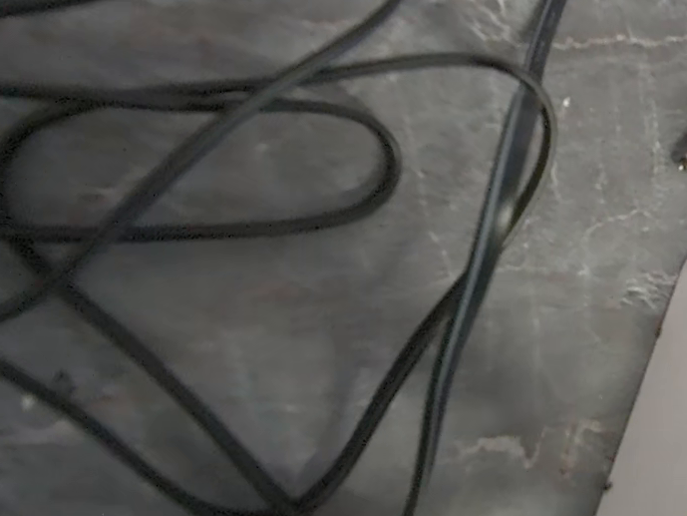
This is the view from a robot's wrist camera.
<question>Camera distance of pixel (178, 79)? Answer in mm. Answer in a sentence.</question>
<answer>Pixel (178, 79) lies at roughly 95 mm from the camera.</answer>
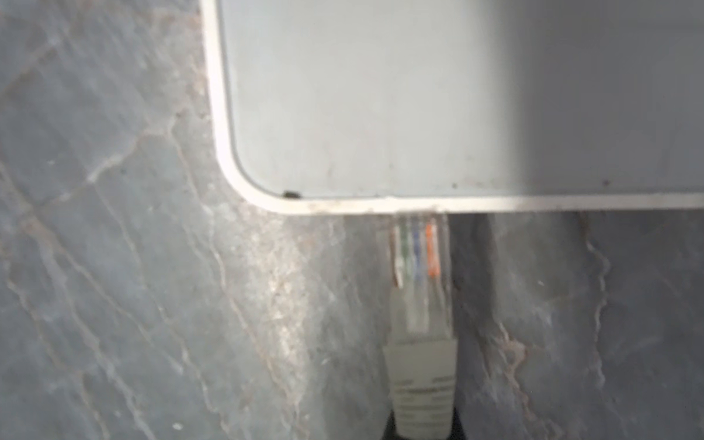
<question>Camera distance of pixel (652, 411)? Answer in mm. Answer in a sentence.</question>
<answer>Pixel (652, 411) lies at roughly 87 mm from the camera.</answer>
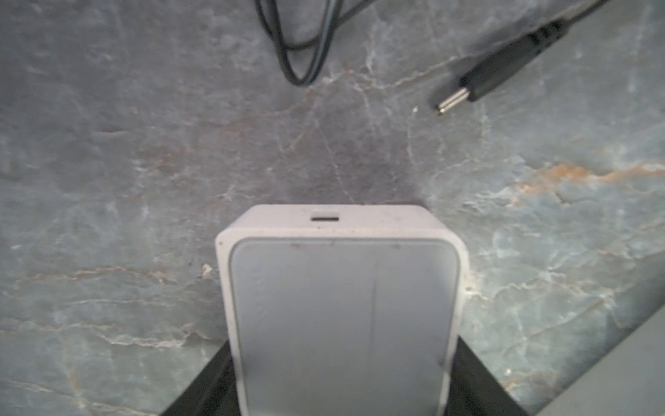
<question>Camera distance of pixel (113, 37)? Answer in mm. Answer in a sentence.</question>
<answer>Pixel (113, 37) lies at roughly 70 mm from the camera.</answer>
